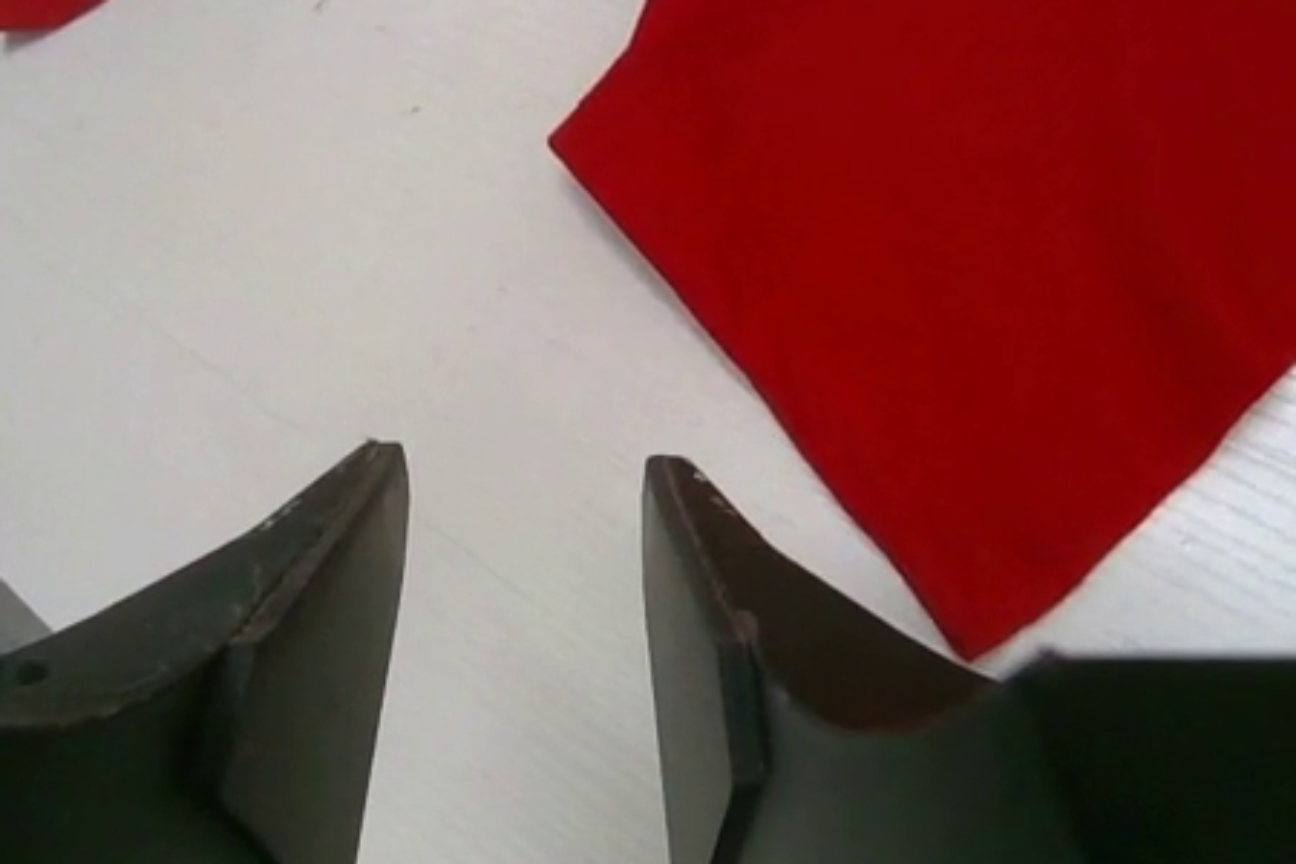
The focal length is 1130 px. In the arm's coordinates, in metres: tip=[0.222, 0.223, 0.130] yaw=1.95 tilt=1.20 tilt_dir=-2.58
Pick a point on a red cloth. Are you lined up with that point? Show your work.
Red cloth: pixel (1046, 84)
Spot straight below the gripper: (762, 564)
Error right in the image ≈ 0.070 m
Error up in the image ≈ 0.099 m
Image right, in the arm's axes = (cos(yaw), sin(yaw)) = (cos(1.95), sin(1.95)) = (-0.370, 0.929)
Image up, in the arm's axes = (-sin(yaw), cos(yaw)) = (-0.929, -0.370)
Move = error right × image right + error up × image up = 0.070 × (-0.370, 0.929) + 0.099 × (-0.929, -0.370) = (-0.118, 0.028) m
New position = tip + move = (0.222, 0.223) + (-0.118, 0.028) = (0.104, 0.251) m
Length of the move = √((-0.118)² + 0.028²) = 0.121 m
Lined up (within 0.02 m)? 0.121 ≥ 0.02, so no
